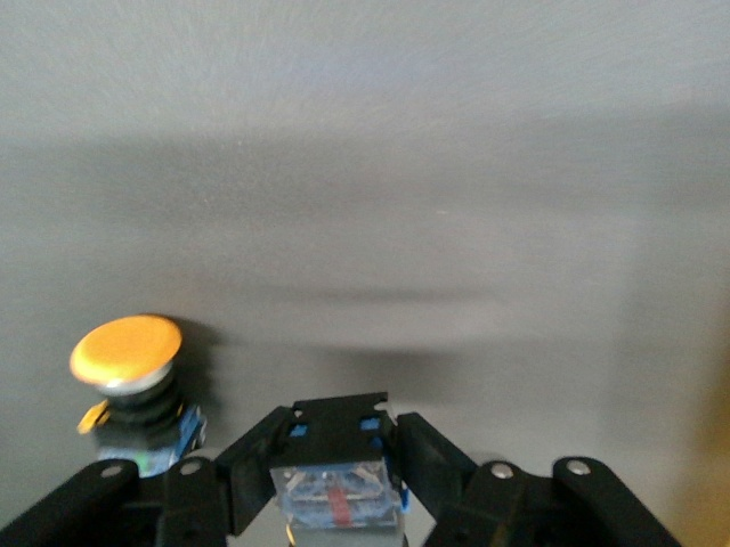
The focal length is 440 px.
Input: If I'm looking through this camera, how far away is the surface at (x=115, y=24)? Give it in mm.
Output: 142 millimetres
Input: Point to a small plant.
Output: no small plant visible
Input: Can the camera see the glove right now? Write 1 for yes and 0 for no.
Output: 0
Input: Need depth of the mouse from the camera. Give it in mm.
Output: not in frame
